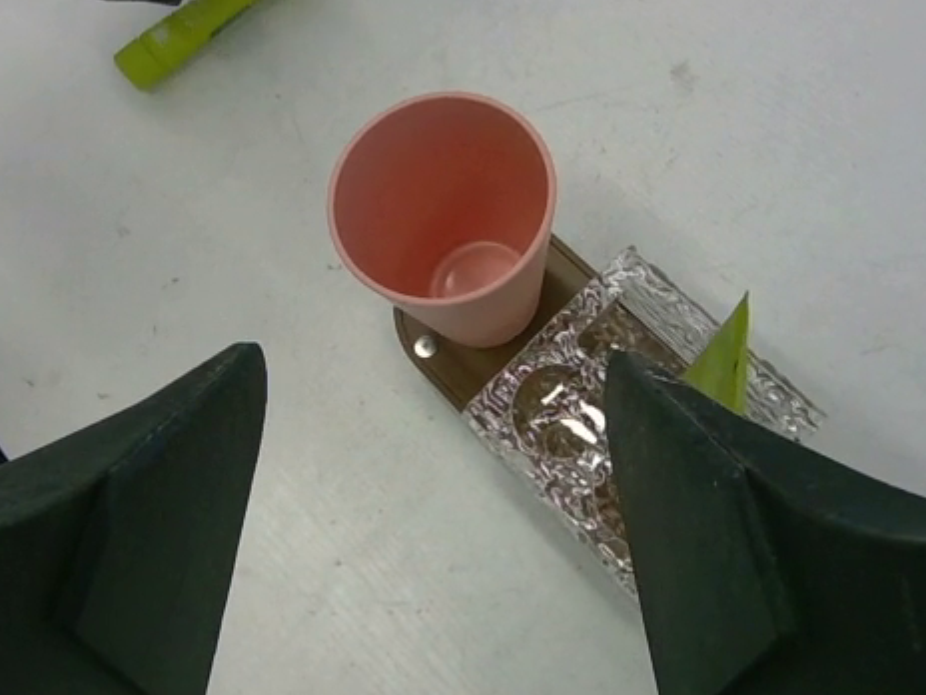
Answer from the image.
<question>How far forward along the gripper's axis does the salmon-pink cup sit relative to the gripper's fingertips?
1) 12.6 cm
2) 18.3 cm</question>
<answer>2)</answer>
